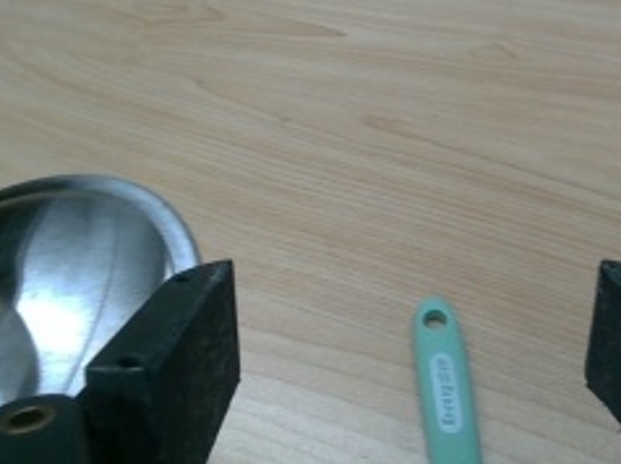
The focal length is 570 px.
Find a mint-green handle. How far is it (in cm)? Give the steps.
Location: (457, 439)
Endpoints: (427, 440), (479, 432)
Size in pixels = sqrt((479 - 427)^2 + (440 - 432)^2) = 53 px
Actual size: about 1.5 cm
Distance from the camera = focal length * actual size / size in pixels = 570 * 1.5 / 53 = 16.1 cm
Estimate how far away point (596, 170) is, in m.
0.211
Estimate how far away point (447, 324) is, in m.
0.178
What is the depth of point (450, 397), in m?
0.163
